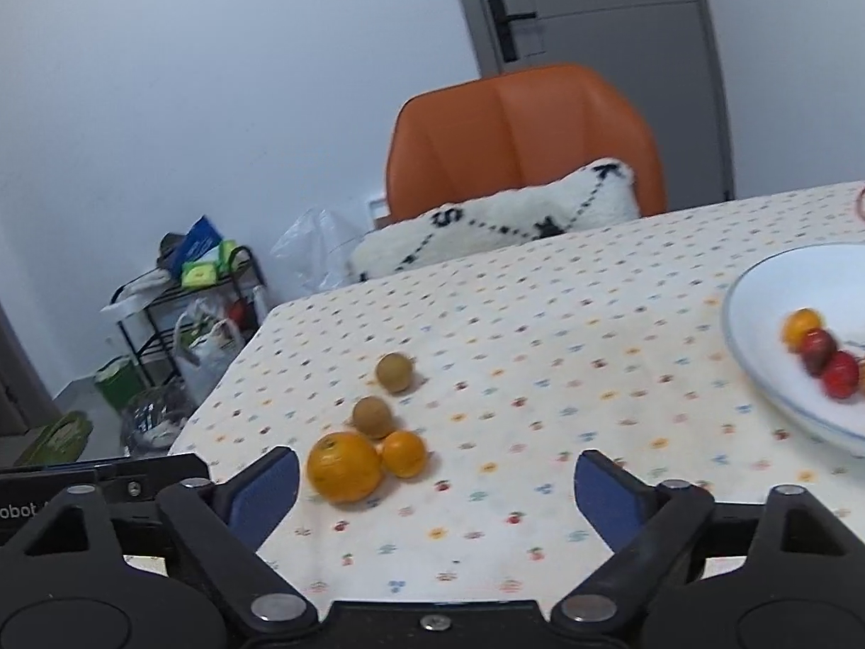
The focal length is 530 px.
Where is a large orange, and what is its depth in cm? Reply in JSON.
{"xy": [343, 463], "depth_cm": 26.1}
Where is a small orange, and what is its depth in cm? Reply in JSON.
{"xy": [402, 450], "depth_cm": 27.1}
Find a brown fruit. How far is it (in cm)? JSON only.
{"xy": [370, 412], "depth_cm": 31.0}
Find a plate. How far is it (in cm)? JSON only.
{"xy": [858, 288], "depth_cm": 27.2}
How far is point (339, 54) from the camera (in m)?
1.66
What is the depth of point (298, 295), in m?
2.01
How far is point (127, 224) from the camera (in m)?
1.97
